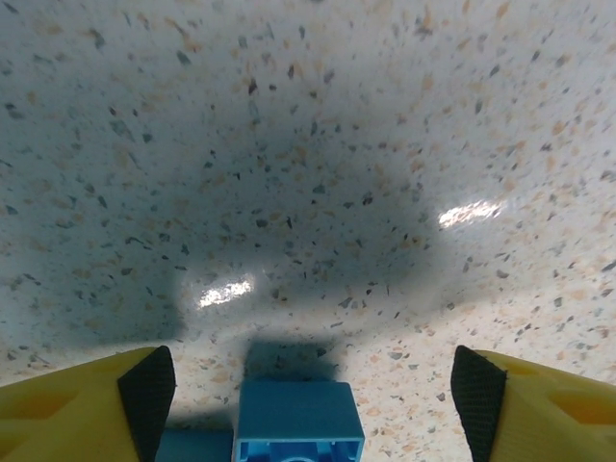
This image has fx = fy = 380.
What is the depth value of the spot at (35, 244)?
Roughly 9.0cm.
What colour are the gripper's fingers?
They are yellow with dark tips.
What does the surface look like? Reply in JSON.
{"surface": "glossy, pale and speckled"}
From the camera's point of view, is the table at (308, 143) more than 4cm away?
Yes
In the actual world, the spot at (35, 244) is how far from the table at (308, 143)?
approx 7.1cm
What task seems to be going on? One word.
Grasping
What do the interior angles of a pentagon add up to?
540 degrees
